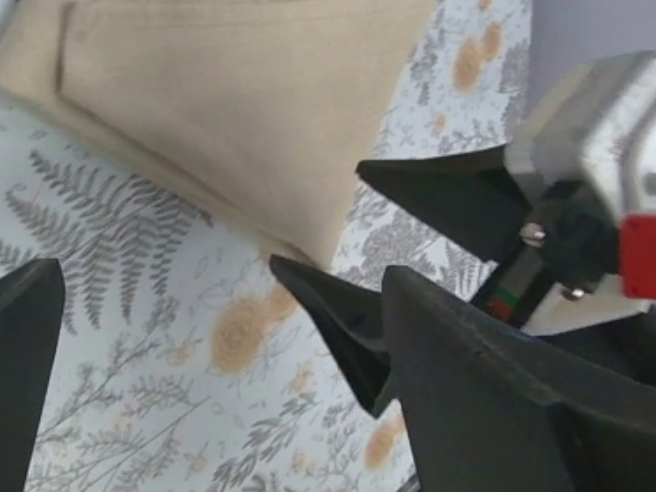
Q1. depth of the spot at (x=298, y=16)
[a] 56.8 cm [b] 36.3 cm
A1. b

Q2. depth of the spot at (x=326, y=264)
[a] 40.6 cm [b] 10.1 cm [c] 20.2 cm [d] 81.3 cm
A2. a

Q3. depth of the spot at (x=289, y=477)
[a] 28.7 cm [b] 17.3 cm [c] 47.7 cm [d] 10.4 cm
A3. c

